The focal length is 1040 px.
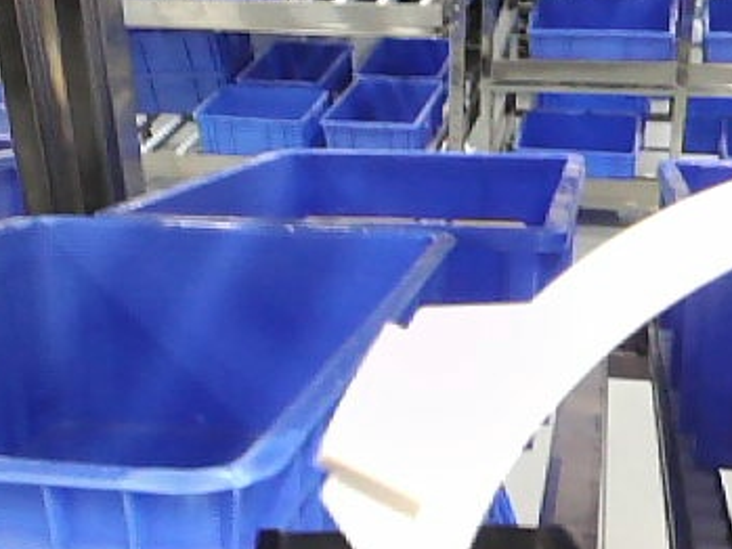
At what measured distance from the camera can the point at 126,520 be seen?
1.093 feet

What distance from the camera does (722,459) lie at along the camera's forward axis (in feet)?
2.479

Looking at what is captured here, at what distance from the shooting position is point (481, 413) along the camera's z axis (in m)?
0.105

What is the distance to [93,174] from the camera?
1.074 metres

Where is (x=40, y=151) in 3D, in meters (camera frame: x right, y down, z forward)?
(-0.317, -0.120, 1.052)

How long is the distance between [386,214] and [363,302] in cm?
47.0

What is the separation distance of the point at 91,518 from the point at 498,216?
2.851ft

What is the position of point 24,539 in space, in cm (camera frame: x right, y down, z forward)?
(-11.2, 8.8, 34.8)

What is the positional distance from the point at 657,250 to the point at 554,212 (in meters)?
0.703

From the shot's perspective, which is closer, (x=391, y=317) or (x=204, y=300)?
(x=391, y=317)

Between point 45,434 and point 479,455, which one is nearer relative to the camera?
point 479,455

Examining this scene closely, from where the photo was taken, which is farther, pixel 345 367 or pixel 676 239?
pixel 345 367

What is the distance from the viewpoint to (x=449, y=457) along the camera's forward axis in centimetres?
10.2

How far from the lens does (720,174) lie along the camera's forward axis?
1044 millimetres

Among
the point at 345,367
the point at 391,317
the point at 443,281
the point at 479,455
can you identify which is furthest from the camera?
the point at 443,281

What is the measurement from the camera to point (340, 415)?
0.113 m

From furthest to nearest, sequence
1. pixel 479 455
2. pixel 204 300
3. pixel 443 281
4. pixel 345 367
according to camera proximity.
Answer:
pixel 204 300 → pixel 443 281 → pixel 345 367 → pixel 479 455

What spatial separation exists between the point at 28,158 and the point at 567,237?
585 mm

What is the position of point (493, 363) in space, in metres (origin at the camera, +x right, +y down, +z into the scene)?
(0.014, 0.009, 0.109)

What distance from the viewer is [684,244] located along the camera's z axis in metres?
0.105

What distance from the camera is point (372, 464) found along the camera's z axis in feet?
0.342

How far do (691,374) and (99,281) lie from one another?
44.1 cm

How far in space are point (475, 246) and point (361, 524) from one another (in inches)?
25.01
